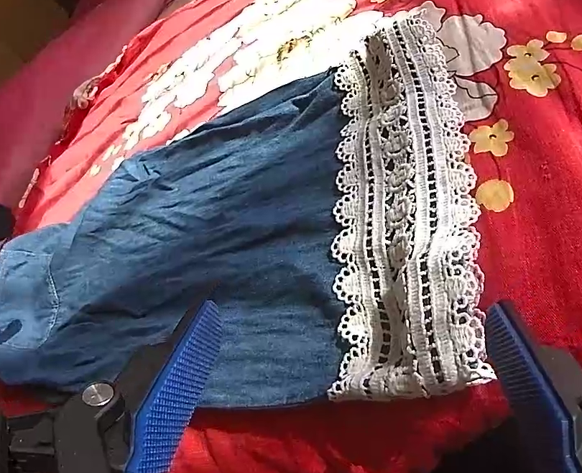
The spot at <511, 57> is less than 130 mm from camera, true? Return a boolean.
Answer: false
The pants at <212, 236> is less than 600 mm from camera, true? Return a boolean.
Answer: true
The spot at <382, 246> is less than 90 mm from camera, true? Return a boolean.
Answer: false
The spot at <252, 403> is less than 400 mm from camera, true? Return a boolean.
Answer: true
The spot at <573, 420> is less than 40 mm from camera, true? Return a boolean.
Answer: false
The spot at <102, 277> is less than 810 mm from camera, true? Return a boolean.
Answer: true
